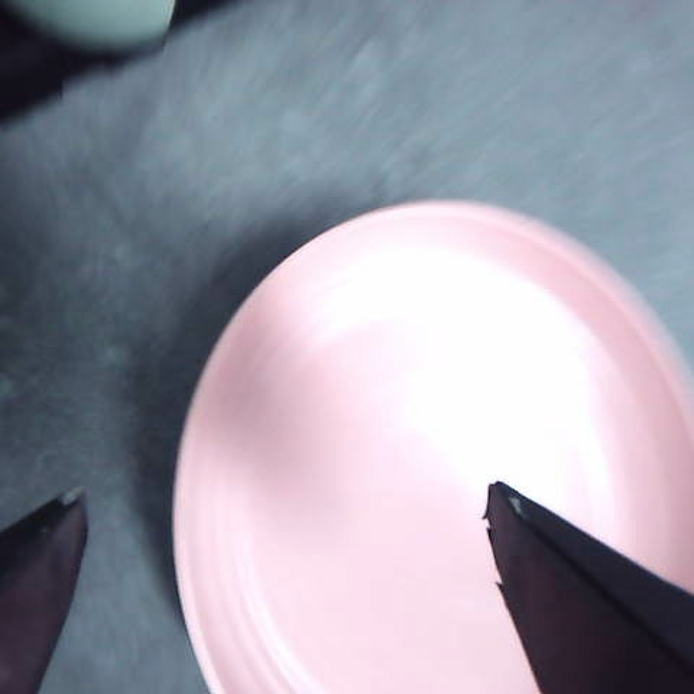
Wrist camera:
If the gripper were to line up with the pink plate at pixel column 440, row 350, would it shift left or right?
Relative to the end effector, the pink plate falls on the right.

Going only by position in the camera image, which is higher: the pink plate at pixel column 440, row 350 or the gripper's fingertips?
The pink plate at pixel column 440, row 350 is higher in the camera image.

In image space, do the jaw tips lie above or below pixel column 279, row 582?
In the photo, the jaw tips are above pixel column 279, row 582.

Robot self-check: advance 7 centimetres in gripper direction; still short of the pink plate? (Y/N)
Y

